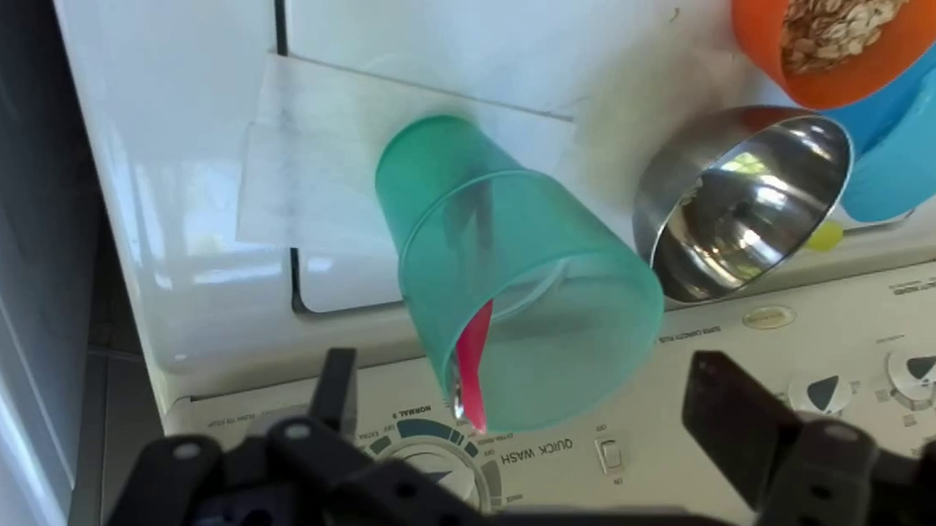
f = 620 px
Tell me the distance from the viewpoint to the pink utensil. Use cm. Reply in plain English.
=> Approximately 21.7 cm.
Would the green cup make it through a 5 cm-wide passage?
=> No
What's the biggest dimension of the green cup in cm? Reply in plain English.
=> It's 15.2 cm long.
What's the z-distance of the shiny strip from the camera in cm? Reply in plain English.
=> 20.6 cm or so.
